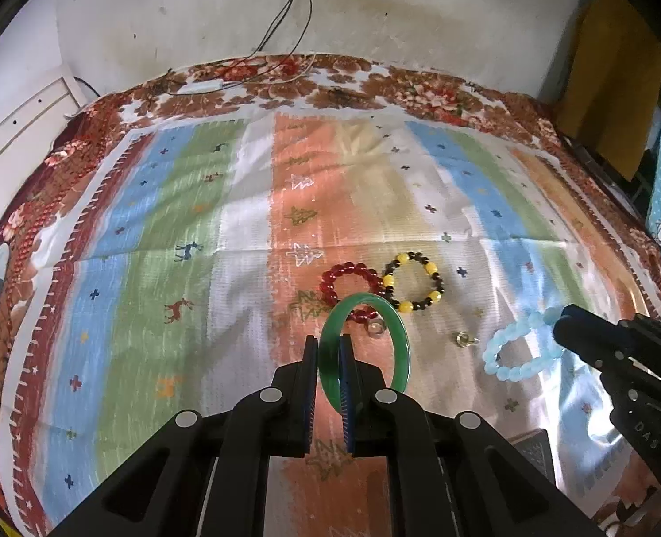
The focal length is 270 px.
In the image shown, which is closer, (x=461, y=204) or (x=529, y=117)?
(x=461, y=204)

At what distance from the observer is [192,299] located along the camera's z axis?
0.26m

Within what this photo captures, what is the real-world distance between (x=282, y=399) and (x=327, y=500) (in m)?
0.17

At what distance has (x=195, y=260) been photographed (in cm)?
28.6

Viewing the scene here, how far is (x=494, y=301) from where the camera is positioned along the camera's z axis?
0.29m

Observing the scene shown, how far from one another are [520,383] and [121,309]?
0.45 meters

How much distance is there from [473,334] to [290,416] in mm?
258

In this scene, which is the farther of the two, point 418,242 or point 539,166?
point 539,166

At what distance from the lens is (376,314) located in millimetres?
265

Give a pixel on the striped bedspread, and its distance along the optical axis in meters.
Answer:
(145, 296), 0.250 meters

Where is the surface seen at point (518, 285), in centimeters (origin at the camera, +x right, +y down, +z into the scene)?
(25.9, 2.1, 31.0)

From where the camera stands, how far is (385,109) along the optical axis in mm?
617

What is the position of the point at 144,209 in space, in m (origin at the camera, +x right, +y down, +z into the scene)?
(-0.276, -0.091, 0.332)

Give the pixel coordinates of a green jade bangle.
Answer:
[400, 340]

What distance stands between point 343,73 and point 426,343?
812mm

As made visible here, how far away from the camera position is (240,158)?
1.376ft

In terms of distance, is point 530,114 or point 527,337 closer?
point 527,337

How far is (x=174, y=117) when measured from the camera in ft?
1.74

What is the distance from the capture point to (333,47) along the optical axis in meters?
0.70

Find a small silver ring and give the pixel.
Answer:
(376, 327)

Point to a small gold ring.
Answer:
(463, 339)
